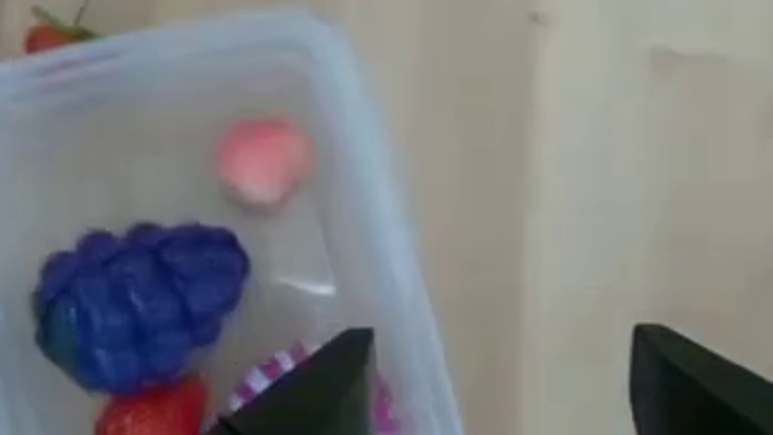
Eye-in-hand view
(1) Is the small pink fruit at (x=266, y=156) slimmer than 0.011 m?
Solution: Nope
(2) right or left: to end up in the horizontal centre of the frame, which way does the small pink fruit at (x=266, y=156) move?
Solution: right
